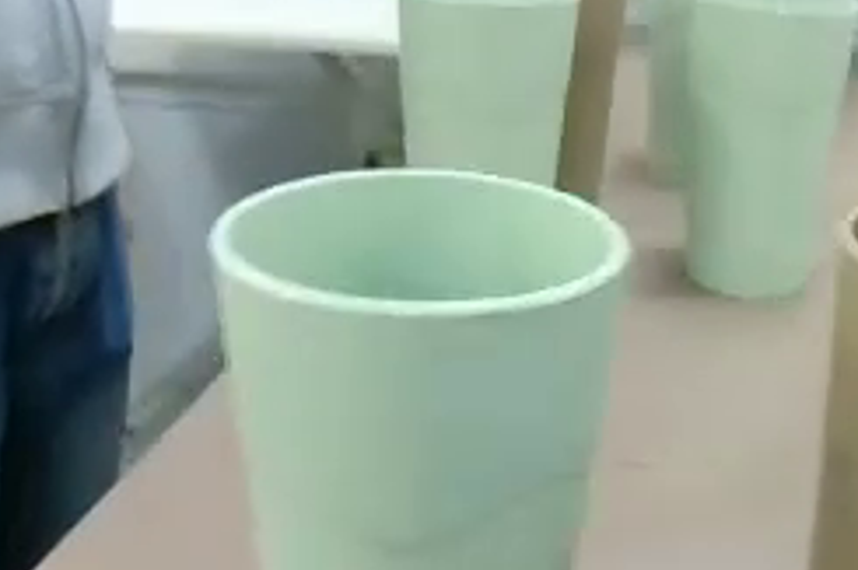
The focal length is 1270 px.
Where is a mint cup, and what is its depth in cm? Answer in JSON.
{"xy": [414, 312], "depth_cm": 23.3}
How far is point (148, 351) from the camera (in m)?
2.439
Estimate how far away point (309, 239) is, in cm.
29.7
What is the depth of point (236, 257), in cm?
27.0
